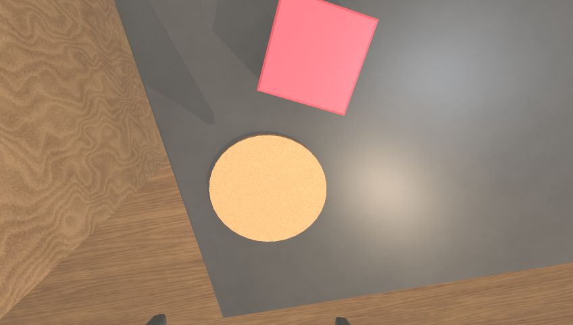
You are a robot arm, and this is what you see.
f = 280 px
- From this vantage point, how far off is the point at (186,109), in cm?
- Roughly 19.8 cm.
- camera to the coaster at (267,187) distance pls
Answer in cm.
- Roughly 21.6 cm from the viewpoint.
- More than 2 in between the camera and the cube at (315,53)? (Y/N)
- Y
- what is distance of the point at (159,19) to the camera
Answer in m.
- 0.178 m.
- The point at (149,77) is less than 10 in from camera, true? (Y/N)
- Y
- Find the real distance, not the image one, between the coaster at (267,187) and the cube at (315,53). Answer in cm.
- About 10.9 cm, straight-line.
